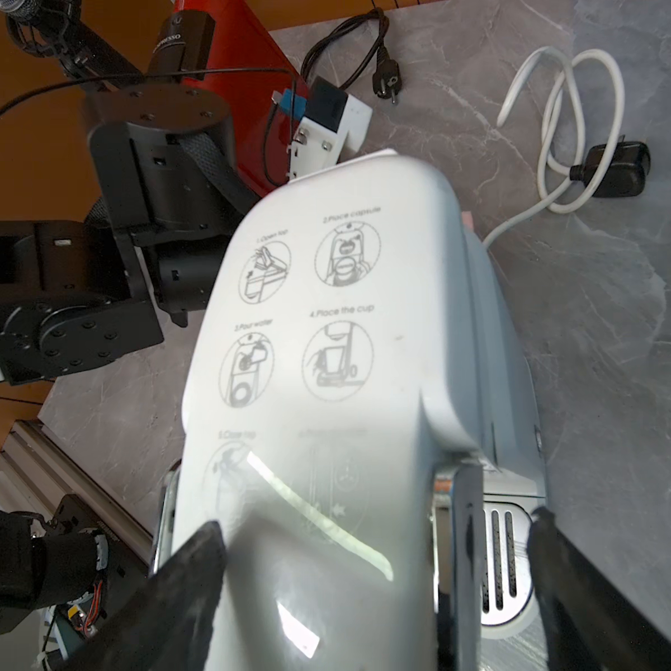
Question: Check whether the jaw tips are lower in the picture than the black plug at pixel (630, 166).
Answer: yes

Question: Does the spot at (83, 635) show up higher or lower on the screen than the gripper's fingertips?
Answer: lower

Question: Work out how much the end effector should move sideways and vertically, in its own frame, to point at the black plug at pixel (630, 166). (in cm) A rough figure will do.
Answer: 20 cm right and 6 cm up

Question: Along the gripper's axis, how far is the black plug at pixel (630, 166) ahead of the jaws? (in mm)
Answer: 264 mm

